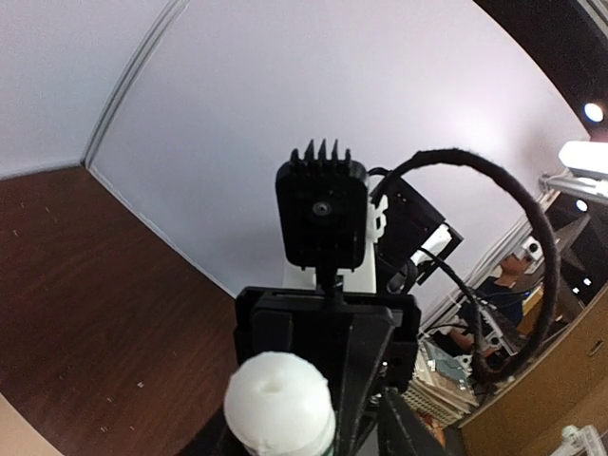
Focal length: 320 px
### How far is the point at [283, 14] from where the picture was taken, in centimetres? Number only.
62.3

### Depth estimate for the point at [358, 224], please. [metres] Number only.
0.136

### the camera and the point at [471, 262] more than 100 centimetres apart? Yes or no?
no

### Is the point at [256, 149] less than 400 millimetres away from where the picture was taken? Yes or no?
no

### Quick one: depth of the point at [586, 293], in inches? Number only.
125.7

